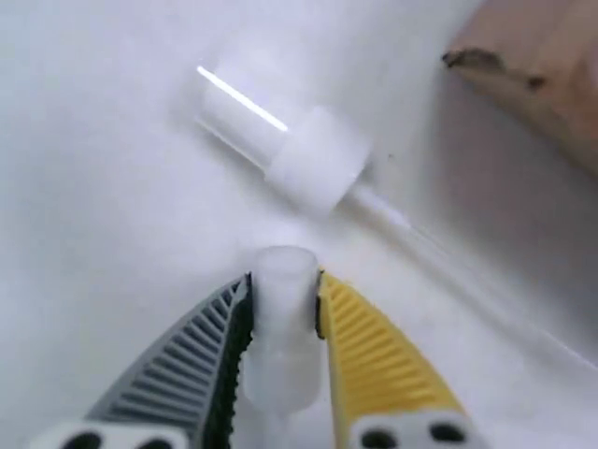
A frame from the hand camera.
If I'm looking through this camera, how far away is the surface at (263, 78)? In cm, please. Format: JSON

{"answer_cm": 10.6}

How far is it from the surface at (538, 208) over to the surface at (152, 243)? In cm, please. Format: JSON

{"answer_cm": 10.8}

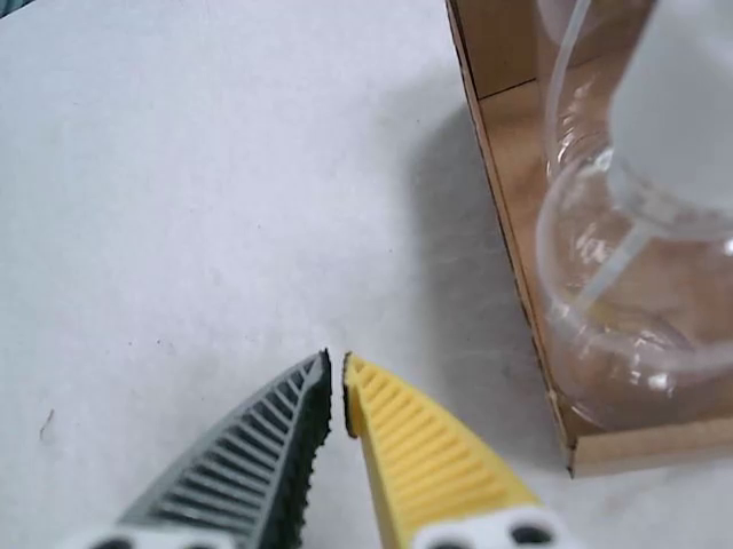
If I'm looking through this camera, how far away is the surface at (73, 185)? In cm, please. Format: JSON

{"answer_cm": 27.9}

How far is it from the surface at (715, 435) over to the surface at (644, 326)? In cm, please. Format: JSON

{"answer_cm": 5.8}

